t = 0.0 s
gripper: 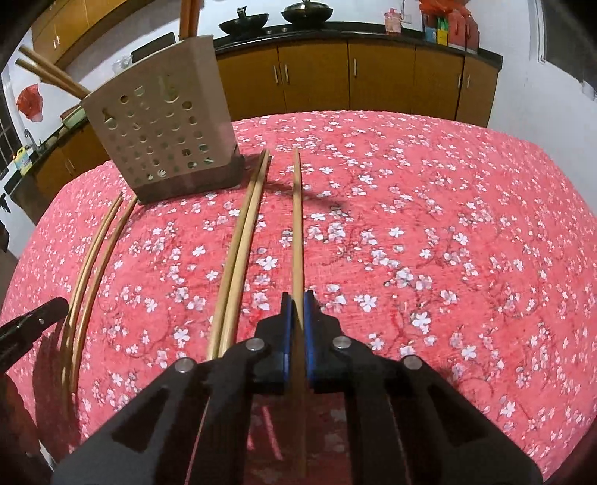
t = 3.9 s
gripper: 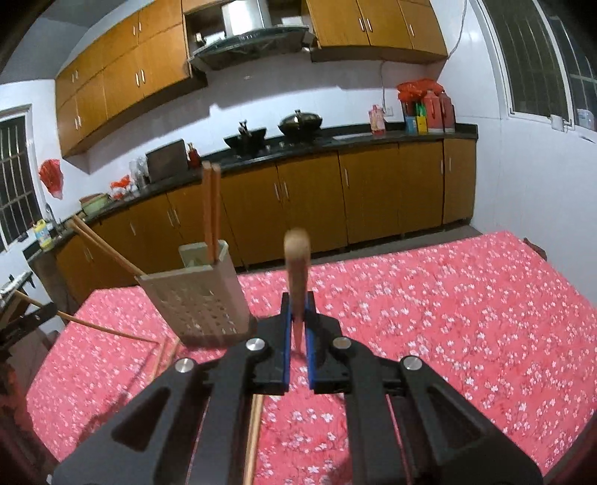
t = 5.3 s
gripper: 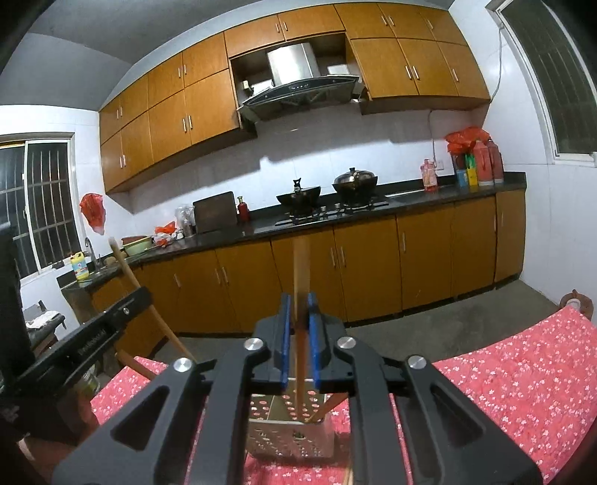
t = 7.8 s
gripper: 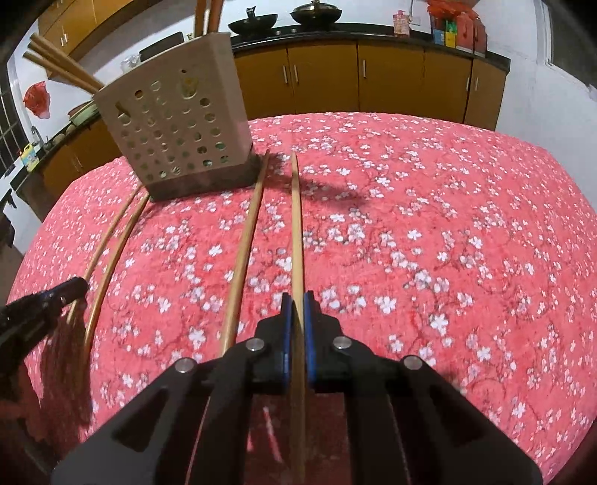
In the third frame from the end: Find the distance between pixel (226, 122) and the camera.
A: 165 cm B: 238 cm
A
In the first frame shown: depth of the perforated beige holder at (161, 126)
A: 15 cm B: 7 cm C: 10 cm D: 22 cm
A
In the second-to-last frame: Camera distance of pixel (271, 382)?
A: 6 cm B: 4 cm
A
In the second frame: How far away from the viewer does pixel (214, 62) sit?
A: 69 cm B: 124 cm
B
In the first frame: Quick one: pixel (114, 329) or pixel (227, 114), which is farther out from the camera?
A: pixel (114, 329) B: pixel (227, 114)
B
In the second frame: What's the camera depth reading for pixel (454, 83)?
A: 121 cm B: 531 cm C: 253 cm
A
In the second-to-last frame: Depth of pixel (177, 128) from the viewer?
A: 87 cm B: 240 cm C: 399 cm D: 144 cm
D
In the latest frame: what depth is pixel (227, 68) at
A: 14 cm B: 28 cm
A
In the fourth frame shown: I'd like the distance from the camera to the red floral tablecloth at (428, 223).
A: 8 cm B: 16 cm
B
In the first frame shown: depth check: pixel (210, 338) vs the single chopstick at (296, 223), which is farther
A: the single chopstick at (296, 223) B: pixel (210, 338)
A
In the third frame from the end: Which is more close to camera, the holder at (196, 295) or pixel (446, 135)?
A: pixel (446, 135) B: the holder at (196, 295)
B
